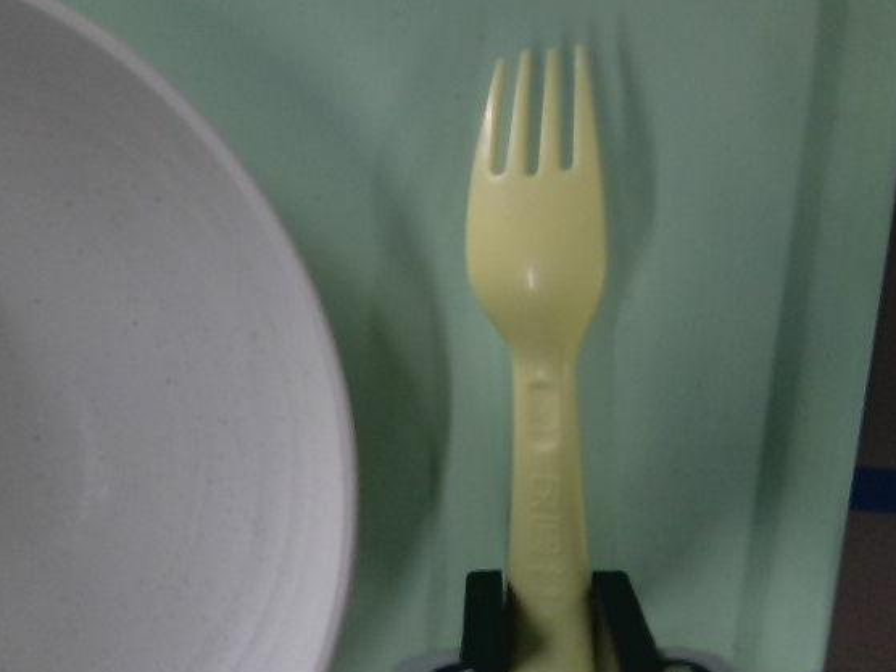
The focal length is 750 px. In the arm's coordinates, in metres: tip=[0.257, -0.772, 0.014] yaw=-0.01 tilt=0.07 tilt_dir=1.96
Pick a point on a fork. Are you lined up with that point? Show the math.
Fork: pixel (537, 282)
Going straight down, the gripper lands at: (547, 619)
Error right in the picture ~ -0.001 m
Error up in the picture ~ 0.071 m
Picture right, in the arm's axes = (cos(yaw), sin(yaw)) = (cos(-0.01), sin(-0.01)) = (1.000, -0.010)
Picture up, in the arm's axes = (-sin(yaw), cos(yaw)) = (0.010, 1.000)
Move = error right * picture right + error up * picture up = -0.001 * (1.000, -0.010) + 0.071 * (0.010, 1.000) = (0.000, 0.071) m
Target = tip + move = (0.257, -0.772) + (0.000, 0.071) = (0.257, -0.701) m
Distance to move = sqrt(0.000**2 + 0.071**2) = 0.071 m
Lined up (within 0.02 m)? 0.071 >= 0.02, so no
